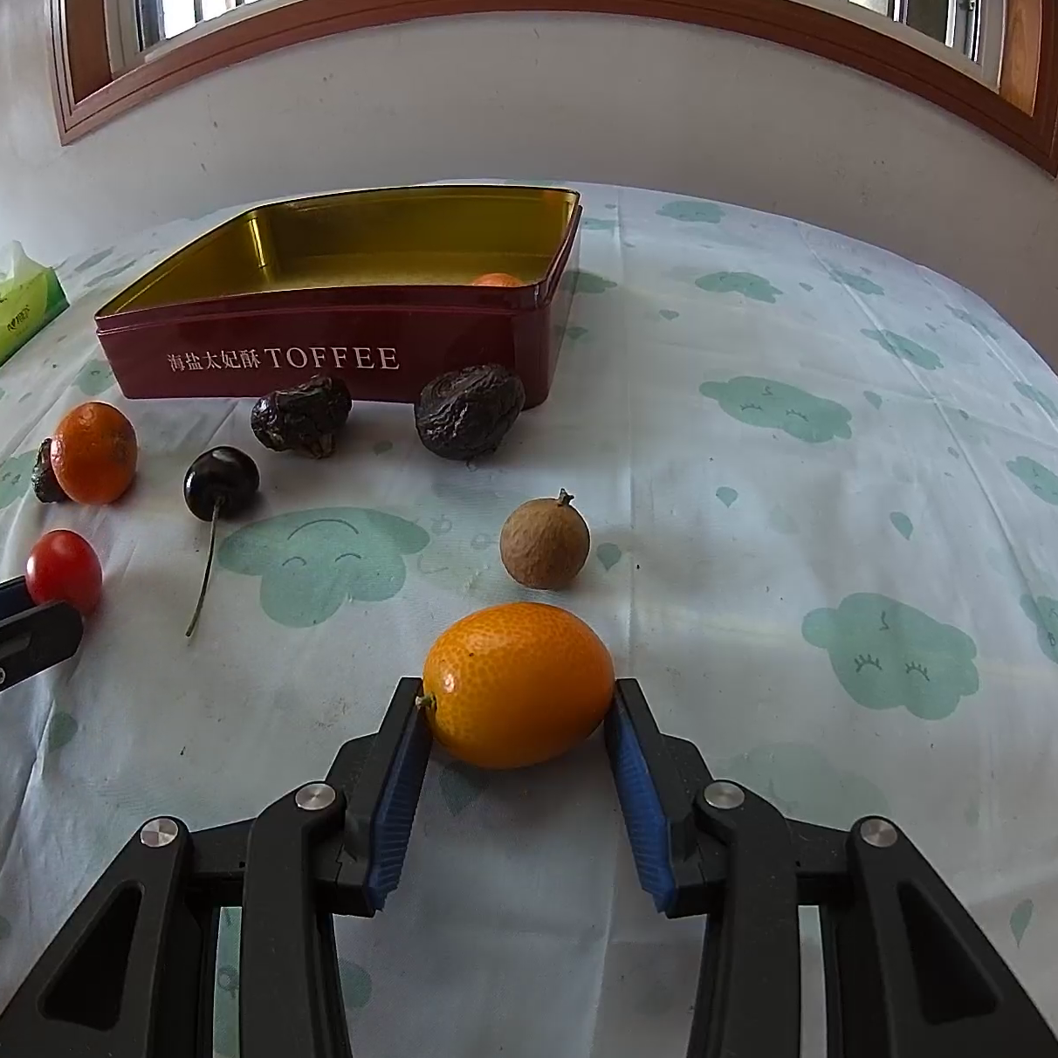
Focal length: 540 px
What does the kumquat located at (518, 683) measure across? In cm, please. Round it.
4

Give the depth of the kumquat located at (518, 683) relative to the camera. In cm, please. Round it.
10

